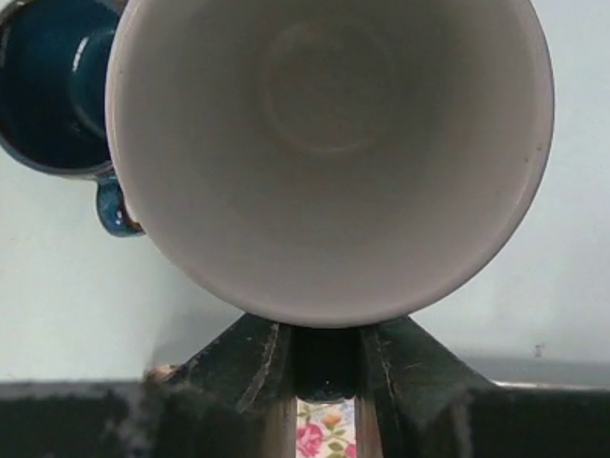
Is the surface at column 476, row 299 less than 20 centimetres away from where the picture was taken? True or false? false
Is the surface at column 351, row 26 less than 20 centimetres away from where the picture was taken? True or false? true
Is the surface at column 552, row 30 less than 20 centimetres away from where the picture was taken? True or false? false
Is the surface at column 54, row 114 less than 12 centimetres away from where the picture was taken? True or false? false
